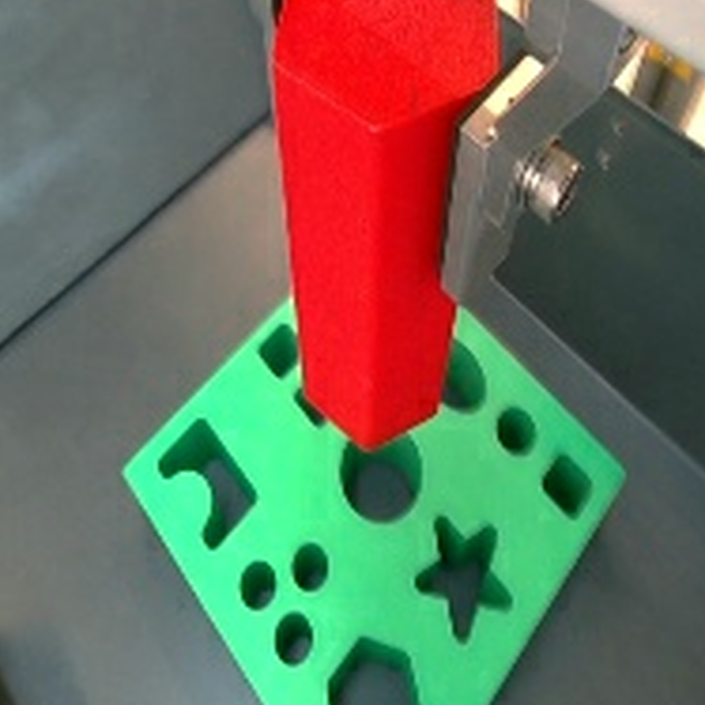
[INFO] depth at the green board at (213, 442): 410 mm.
[INFO] depth of the spot at pixel (201, 695): 373 mm.
[INFO] the spot at pixel (525, 559) → the green board at (213, 442) length: 212 mm.
[INFO] farthest of the spot at pixel (661, 390) and the spot at pixel (401, 416): The spot at pixel (661, 390).
[INFO] the spot at pixel (228, 337) depth: 476 mm.
[INFO] the spot at pixel (525, 559) depth value: 357 mm.
[INFO] estimated depth of the spot at pixel (216, 382): 405 mm.
